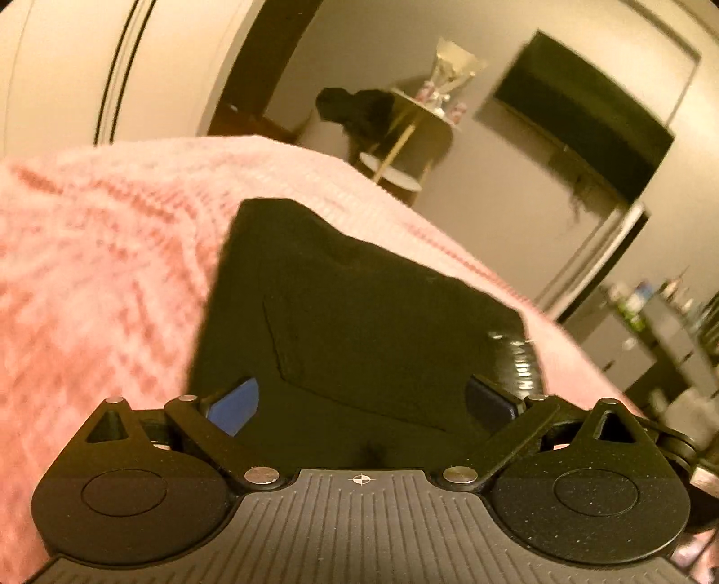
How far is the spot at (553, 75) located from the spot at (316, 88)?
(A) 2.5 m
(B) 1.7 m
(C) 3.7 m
B
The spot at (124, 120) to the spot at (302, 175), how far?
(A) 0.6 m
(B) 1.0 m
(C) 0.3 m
B
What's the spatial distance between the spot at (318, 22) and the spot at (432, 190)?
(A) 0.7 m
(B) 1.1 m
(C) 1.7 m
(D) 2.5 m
C
